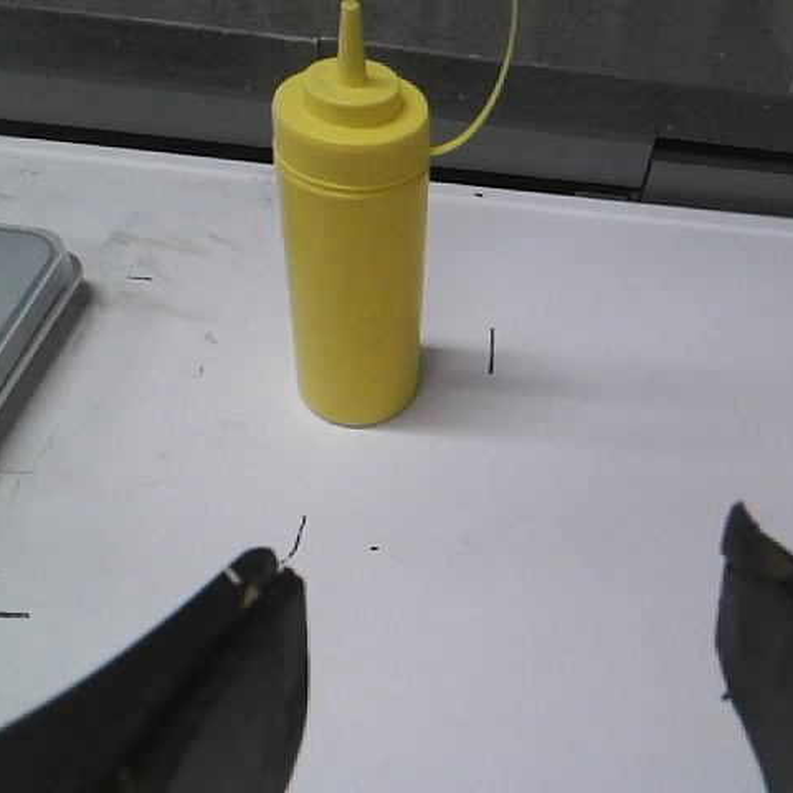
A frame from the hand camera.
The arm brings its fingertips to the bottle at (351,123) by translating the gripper 2.2 inches left, 2.1 inches up and 8.7 inches forward.
